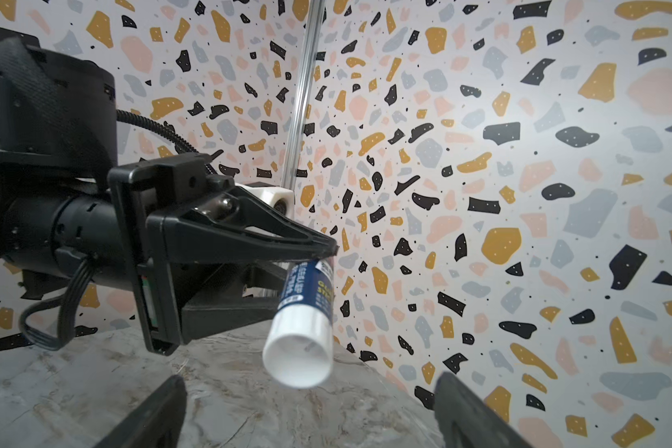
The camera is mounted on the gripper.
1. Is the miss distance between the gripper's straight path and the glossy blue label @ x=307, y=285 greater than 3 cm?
No
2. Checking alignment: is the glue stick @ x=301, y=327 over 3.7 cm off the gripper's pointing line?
No
